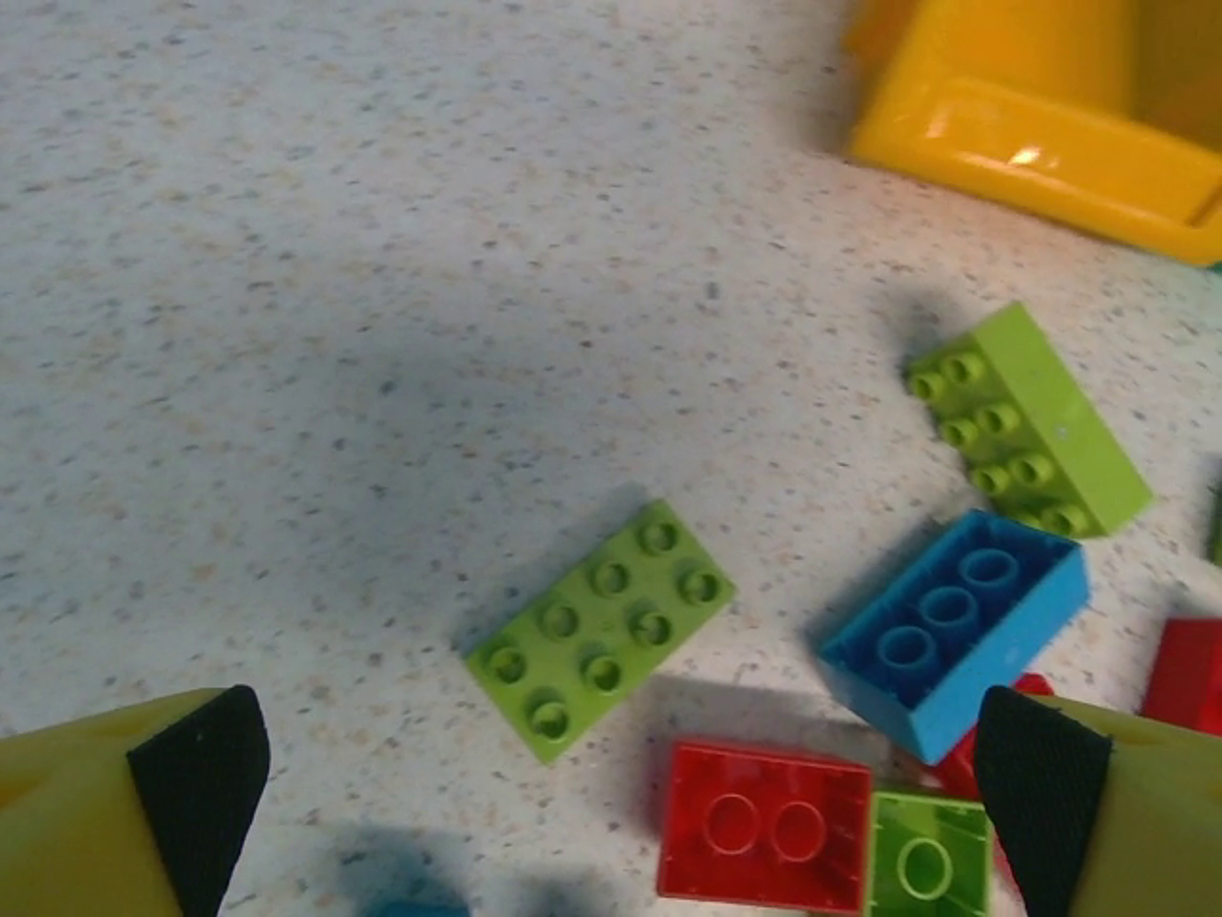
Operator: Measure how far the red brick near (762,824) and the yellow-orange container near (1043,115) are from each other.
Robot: ~19.2 cm
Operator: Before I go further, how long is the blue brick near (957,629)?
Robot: ~6.6 cm
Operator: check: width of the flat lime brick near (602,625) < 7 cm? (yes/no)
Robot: yes
